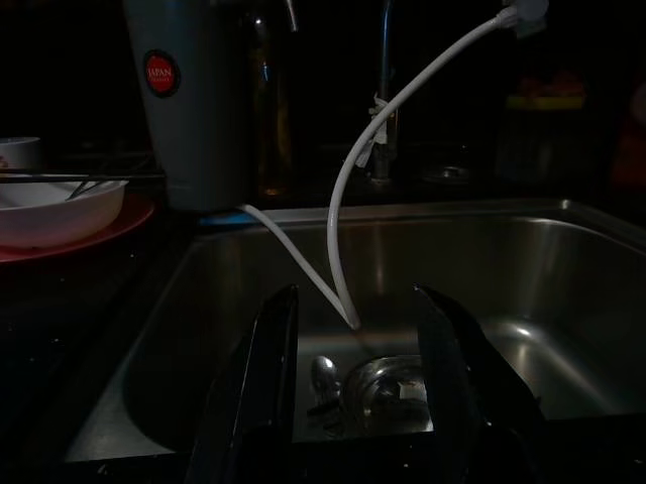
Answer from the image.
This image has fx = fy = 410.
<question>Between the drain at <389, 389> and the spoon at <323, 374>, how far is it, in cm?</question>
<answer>My estimate is 10.2 cm.</answer>
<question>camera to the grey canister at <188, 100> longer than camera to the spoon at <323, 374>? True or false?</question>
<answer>False.</answer>
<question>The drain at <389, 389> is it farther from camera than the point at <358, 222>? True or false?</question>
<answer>False.</answer>
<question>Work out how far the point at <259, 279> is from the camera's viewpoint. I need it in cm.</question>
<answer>It's roughly 54.6 cm from the lens.</answer>
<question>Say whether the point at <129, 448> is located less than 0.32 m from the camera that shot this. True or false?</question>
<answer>True.</answer>
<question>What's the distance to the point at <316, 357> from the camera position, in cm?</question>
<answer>I'd say 57.2 cm.</answer>
